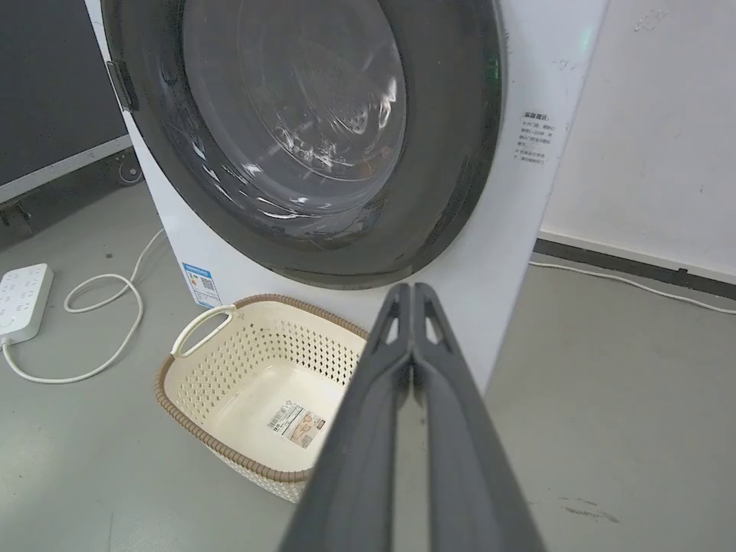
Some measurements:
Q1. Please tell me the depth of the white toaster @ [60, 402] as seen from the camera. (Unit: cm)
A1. not found

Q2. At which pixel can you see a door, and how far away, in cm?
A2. [449, 116], 33.7cm

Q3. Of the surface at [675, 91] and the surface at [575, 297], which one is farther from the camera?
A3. the surface at [575, 297]

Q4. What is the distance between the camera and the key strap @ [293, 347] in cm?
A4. not found

